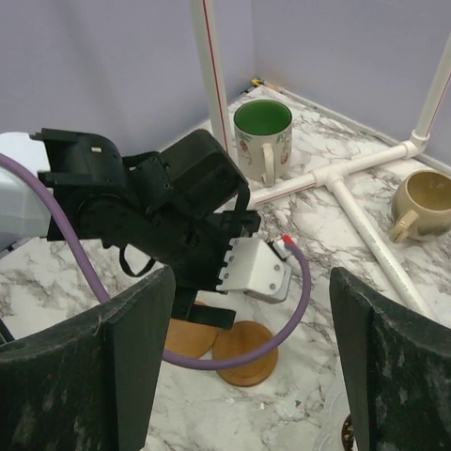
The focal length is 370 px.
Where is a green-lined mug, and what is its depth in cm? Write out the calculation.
Pixel: (262, 121)
Edge pixels: (263, 100), (263, 181)
Size in pixels = 181 - 100 = 81 px
True size ~ 14.9 cm
Depth = focal length * true size / size in pixels = 370 * 14.9 / 81 = 68.1 cm
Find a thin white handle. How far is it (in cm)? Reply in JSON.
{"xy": [268, 152], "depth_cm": 61.1}
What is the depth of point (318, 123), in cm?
79.7
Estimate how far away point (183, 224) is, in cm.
35.2
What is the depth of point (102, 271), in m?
0.60
